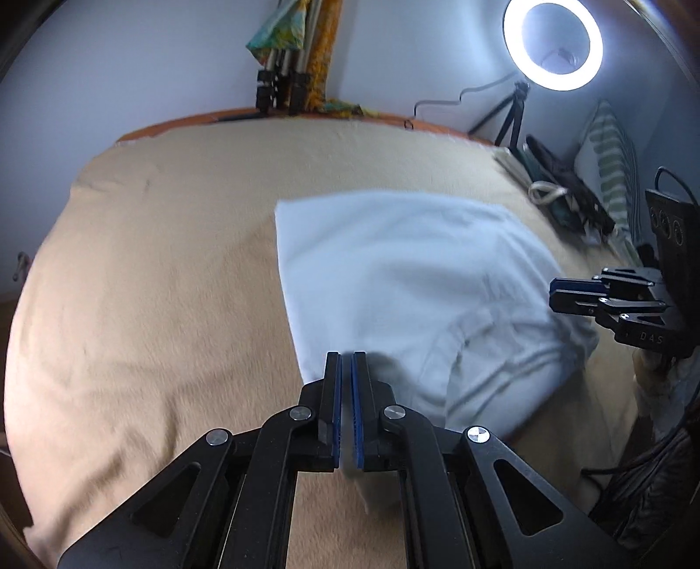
Estimate the camera's range to the spot at <393, 279>. Measure in inches.
Answer:
6.1 inches.
Looking at this photo, what's the depth of the spot at <502, 116>, in inches?
Answer:
17.8 inches.
Depth-wise, the spot at <252, 126> or the spot at <349, 367>: which comes first?
Answer:
The spot at <349, 367>.
